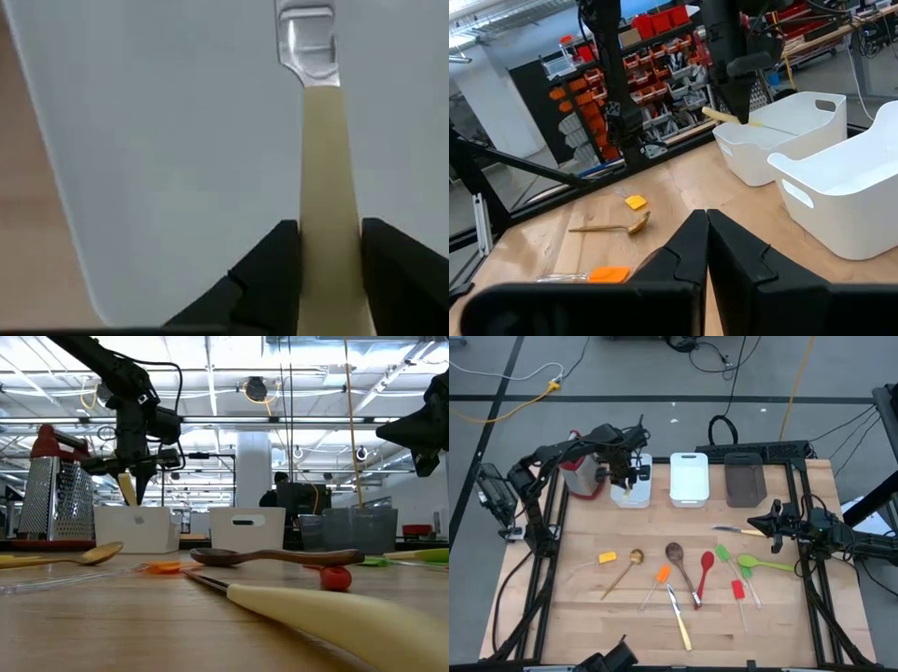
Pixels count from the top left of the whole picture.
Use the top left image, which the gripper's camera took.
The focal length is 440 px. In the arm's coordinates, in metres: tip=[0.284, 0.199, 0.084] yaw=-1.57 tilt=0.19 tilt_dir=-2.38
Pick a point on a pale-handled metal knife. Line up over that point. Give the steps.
Pale-handled metal knife: at (315, 115)
Where the gripper would land: (326, 233)
Error right in the image ≈ -0.002 m
Error up in the image ≈ 0.029 m
Image right, in the arm's axes = (cos(yaw), sin(yaw)) = (cos(-1.57), sin(-1.57)) = (0.001, -1.000)
Image up, in the arm's axes = (-sin(yaw), cos(yaw)) = (1.000, 0.001)
Move = error right × image right + error up × image up = -0.002 × (0.001, -1.000) + 0.029 × (1.000, 0.001) = (0.029, 0.002) m
Target = tip + move = (0.284, 0.199) + (0.029, 0.002) = (0.313, 0.201) m
Length of the move = √(0.029² + 0.002²) = 0.029 m
Lined up before the move (within 0.02 m)? 0.029 ≥ 0.02, so no
